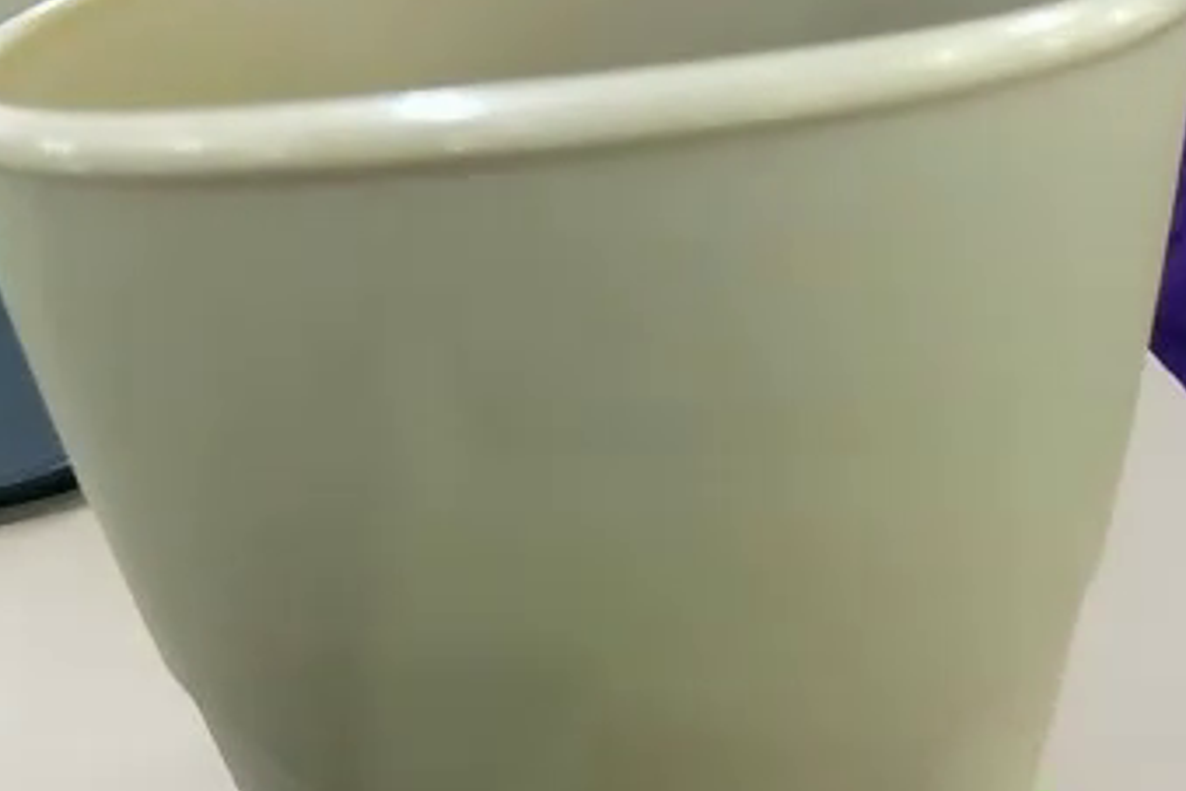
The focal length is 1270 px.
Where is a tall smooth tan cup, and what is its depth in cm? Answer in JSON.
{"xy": [579, 309], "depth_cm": 5.6}
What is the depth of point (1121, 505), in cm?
29.5
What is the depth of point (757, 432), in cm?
6.0
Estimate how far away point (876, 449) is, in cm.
6.3
